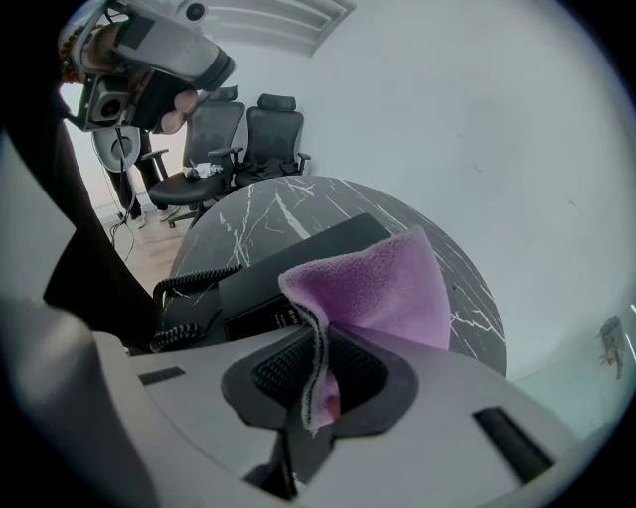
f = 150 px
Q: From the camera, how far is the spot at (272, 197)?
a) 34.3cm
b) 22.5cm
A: a
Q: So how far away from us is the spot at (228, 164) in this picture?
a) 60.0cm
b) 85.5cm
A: b
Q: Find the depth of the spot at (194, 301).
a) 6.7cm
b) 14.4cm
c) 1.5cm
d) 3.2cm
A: b
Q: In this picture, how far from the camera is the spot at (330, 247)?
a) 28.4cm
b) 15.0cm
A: b
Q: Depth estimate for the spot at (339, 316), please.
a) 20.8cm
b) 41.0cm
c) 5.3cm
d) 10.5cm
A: d
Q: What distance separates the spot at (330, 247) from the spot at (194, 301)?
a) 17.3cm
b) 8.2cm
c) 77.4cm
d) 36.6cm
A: a
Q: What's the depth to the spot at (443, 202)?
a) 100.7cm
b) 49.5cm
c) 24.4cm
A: b
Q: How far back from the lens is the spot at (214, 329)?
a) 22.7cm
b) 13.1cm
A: b
